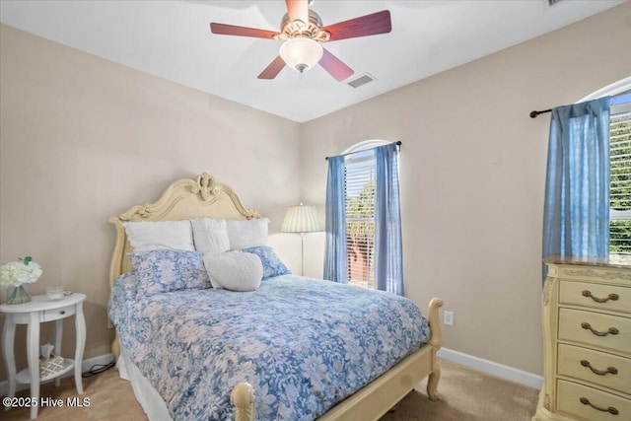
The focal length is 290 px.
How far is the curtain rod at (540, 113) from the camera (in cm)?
220.1
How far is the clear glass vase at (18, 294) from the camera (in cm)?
193.2
